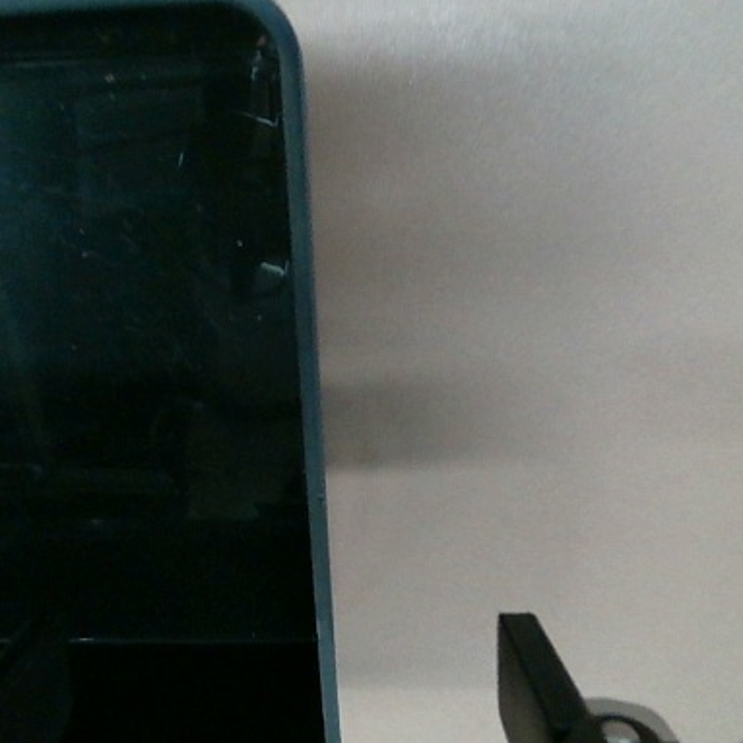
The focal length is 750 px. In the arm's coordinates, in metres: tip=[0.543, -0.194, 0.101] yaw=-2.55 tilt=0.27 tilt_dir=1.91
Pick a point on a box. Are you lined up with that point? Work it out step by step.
Box: pixel (14, 385)
Going straight down, the gripper lands at: (318, 416)
Gap right in the image ≈ -0.106 m
Gap up in the image ≈ 0.010 m
Image right, in the arm's axes = (cos(yaw), sin(yaw)) = (cos(-2.55), sin(-2.55)) = (-0.830, -0.558)
Image up, in the arm's axes = (-sin(yaw), cos(yaw)) = (0.558, -0.830)
Move = gap right × image right + gap up × image up = -0.106 × (-0.830, -0.558) + 0.010 × (0.558, -0.830) = (0.094, 0.051) m
Goal = tip + move = (0.543, -0.194) + (0.094, 0.051) = (0.637, -0.143) m
Length of the move = √(0.094² + 0.051²) = 0.107 m
Lined up (within 0.02 m)? 0.107 ≥ 0.02, so no
